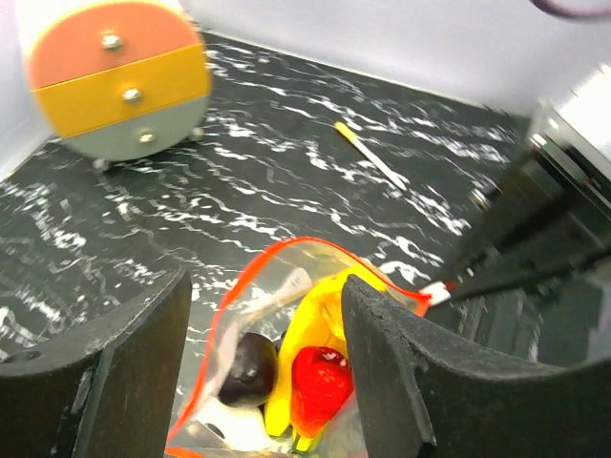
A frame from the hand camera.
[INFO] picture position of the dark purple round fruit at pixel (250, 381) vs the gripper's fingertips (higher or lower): lower
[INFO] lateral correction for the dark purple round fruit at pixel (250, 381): left
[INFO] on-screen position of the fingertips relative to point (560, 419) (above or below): above
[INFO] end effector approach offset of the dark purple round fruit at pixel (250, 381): 48 millimetres
